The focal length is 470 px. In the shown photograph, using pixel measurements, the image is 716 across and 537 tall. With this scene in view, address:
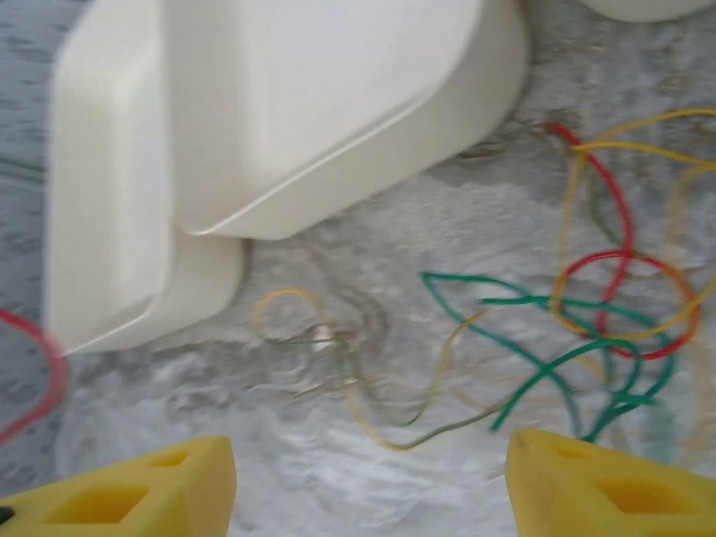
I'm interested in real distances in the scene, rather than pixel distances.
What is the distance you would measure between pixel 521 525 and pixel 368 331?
0.224m

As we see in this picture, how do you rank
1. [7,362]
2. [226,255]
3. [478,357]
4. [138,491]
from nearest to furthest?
1. [138,491]
2. [478,357]
3. [226,255]
4. [7,362]

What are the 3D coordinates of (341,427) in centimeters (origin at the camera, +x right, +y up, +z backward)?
(-1.1, -10.8, -31.6)

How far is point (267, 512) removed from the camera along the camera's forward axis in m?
0.353

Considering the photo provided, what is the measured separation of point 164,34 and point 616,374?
15.67 inches

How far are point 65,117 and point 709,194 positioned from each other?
24.62 inches

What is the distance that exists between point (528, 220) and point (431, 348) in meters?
0.091

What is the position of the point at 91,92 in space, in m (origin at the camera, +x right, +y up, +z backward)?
(-0.327, 0.216, -0.581)

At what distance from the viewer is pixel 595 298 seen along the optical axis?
0.730 ft

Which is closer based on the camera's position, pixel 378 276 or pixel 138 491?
pixel 138 491

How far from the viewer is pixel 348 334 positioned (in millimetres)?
321

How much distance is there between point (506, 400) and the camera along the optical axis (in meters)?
0.245

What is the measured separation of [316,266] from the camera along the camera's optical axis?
34.9cm

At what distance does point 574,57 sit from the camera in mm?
243

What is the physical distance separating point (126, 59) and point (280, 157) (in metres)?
0.326

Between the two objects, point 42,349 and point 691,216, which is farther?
point 42,349

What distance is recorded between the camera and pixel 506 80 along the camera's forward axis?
23.2cm

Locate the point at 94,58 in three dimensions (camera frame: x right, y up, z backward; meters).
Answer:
(-0.311, 0.249, -0.562)

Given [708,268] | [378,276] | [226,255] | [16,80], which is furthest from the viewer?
[16,80]

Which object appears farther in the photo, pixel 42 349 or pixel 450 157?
pixel 42 349

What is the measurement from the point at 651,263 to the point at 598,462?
0.168 meters

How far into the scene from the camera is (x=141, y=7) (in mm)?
505

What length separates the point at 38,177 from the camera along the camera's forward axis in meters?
0.787
